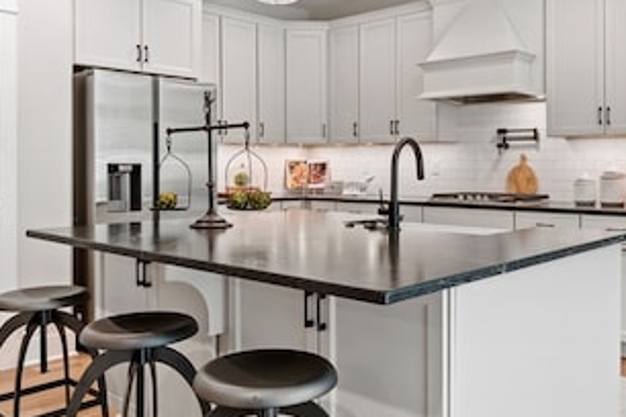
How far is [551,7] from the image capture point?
427 cm

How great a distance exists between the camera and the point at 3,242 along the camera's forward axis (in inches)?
153

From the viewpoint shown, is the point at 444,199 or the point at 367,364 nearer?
the point at 367,364

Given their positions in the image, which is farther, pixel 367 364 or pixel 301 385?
pixel 367 364

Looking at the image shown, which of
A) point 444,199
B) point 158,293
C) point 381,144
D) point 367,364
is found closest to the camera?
point 367,364

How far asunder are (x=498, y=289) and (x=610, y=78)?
9.49 feet

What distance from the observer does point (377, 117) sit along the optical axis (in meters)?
5.57

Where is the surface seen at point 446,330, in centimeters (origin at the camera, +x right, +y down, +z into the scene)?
(34, 30, 161)

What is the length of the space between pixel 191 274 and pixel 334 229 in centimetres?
58

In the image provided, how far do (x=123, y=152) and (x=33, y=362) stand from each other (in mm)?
1368

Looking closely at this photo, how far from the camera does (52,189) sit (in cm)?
404

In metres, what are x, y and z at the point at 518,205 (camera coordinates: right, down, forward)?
(1.36, -0.02, 4.14)

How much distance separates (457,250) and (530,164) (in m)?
3.21

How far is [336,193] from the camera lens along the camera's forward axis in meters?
6.02

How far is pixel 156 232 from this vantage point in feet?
8.53

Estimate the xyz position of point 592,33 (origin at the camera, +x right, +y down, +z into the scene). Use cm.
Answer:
(187, -117, 407)

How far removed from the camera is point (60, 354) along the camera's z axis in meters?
4.22

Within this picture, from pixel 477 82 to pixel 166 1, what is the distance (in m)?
2.38

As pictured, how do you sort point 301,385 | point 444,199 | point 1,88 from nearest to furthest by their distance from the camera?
point 301,385 < point 1,88 < point 444,199

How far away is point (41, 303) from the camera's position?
2579 mm

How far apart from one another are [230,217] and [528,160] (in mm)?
2613

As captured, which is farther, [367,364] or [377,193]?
[377,193]

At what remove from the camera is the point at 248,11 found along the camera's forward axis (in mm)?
5974
